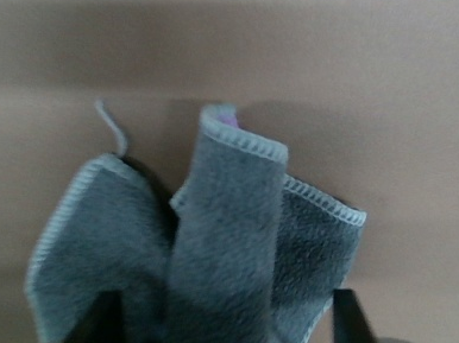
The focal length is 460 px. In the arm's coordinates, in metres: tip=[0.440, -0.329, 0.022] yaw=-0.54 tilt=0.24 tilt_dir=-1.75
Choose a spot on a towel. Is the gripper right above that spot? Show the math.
Towel: at (220, 252)
Going straight down, the gripper lands at: (228, 303)
Offset right in the picture ≈ -0.002 m
Offset up in the picture ≈ 0.031 m
Picture right, in the arm's axes = (cos(yaw), sin(yaw)) = (cos(-0.54), sin(-0.54)) = (0.858, -0.514)
Picture up, in the arm's axes = (-sin(yaw), cos(yaw)) = (0.514, 0.858)
Move = offset right × picture right + offset up × picture up = -0.002 × (0.858, -0.514) + 0.031 × (0.514, 0.858) = (0.014, 0.028) m
Target = tip + move = (0.440, -0.329) + (0.014, 0.028) = (0.454, -0.301) m
Length of the move = √(0.014² + 0.028²) = 0.031 m
Lined up (within 0.02 m)? 0.031 ≥ 0.02, so no
